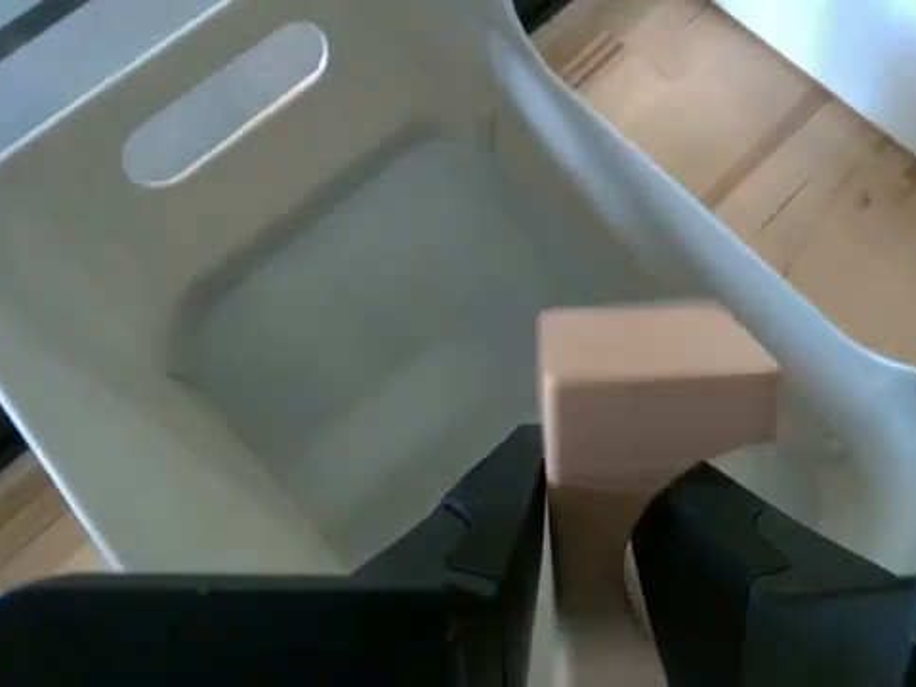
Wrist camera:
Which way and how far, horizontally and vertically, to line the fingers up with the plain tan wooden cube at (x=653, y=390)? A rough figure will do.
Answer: Right: 0 inches; up: 1 inch.
